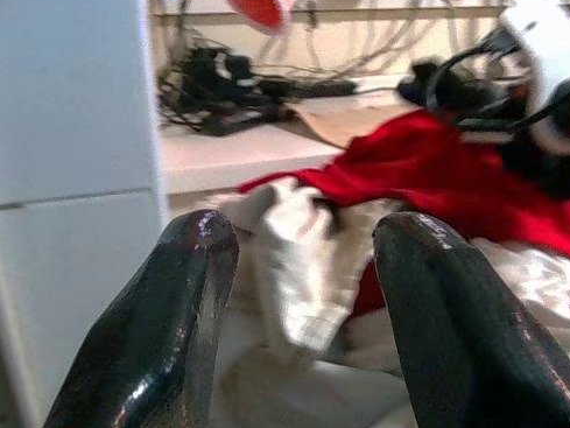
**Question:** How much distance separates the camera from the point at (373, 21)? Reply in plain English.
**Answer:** The point at (373, 21) sits about 98.5 cm away.

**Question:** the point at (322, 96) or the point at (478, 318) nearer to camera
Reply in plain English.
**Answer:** The point at (478, 318) is closest.

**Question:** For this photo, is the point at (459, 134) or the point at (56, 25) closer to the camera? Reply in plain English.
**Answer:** The point at (56, 25) sits closer.

